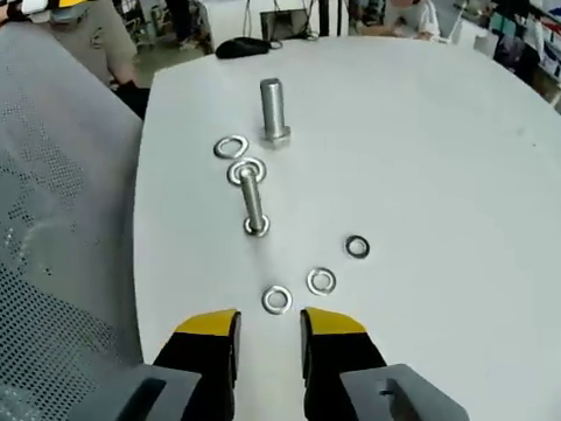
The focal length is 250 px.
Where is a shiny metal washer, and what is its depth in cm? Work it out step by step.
Position in the image: (277, 310)
Edge pixels: (261, 300), (292, 300)
Apparent size = 292 - 261 = 31 px
Real size ≈ 1.9 cm
Distance = focal length * real size / apparent size = 250 * 1.9 / 31 = 15.3 cm
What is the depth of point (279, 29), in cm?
203.1
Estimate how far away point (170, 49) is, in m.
3.229
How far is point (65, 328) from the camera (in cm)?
12.1
